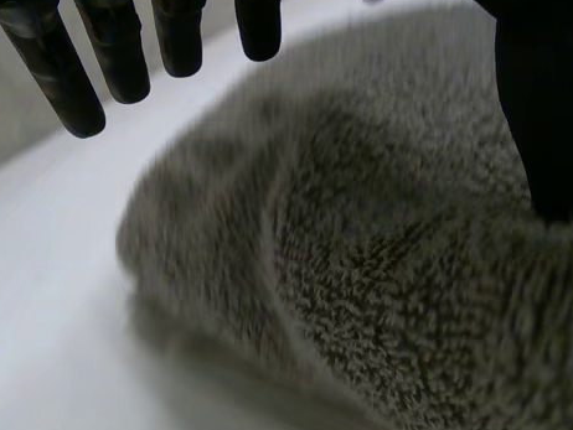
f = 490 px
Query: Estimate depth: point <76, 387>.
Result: 0.196 meters
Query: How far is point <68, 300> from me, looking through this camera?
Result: 0.252 meters
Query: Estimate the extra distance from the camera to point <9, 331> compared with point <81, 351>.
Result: 0.034 meters
